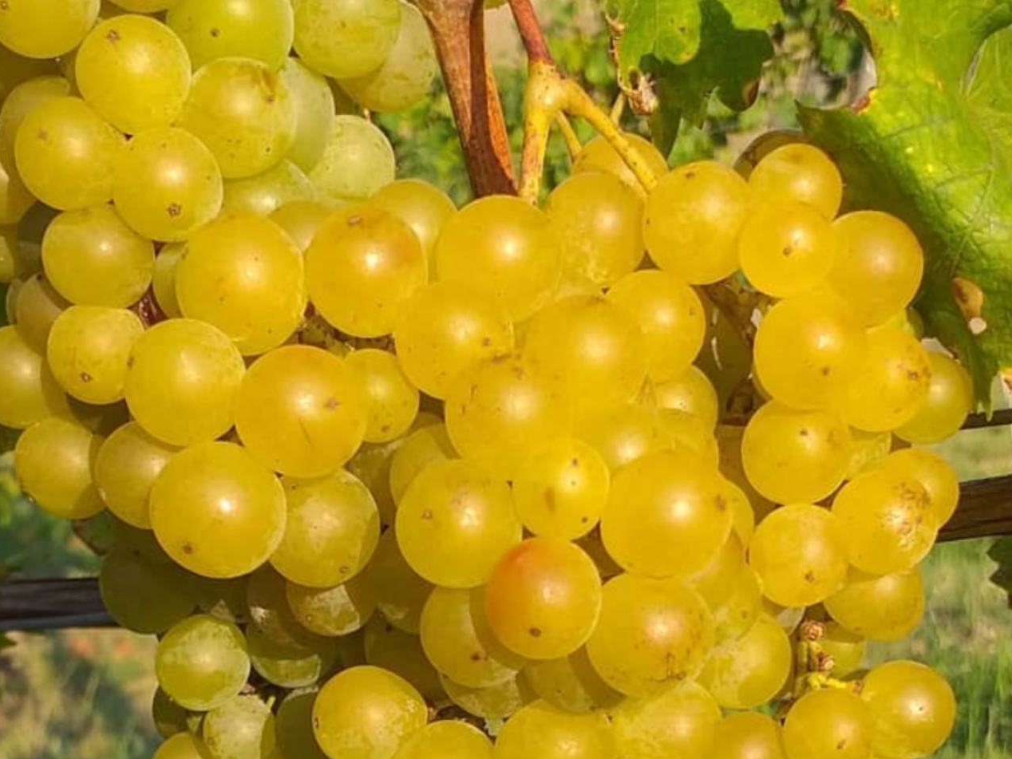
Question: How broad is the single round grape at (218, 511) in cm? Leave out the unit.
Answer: 1.6

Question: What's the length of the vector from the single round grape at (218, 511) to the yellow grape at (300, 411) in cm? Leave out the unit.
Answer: 1.5

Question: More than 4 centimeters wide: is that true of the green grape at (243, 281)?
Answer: no

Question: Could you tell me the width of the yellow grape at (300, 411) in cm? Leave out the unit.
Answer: 1.5

